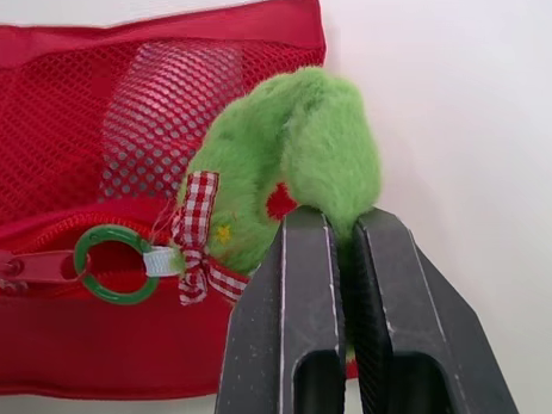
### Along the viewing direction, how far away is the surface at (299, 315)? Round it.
6 centimetres

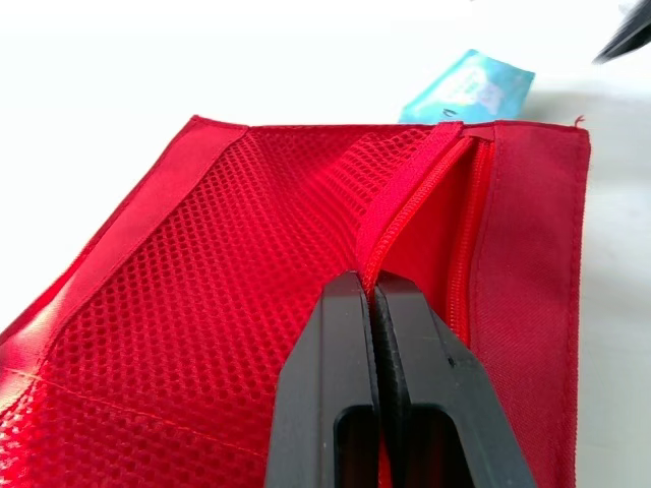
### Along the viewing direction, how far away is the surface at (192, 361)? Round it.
11 centimetres

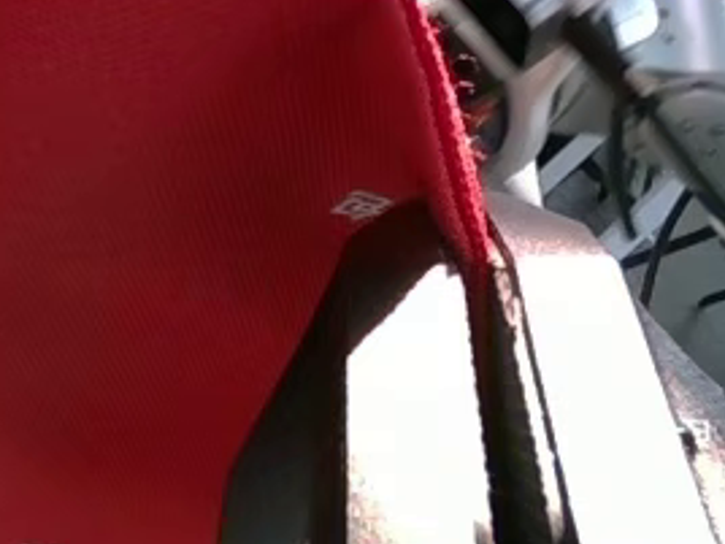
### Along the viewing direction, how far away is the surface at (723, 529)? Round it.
6 centimetres

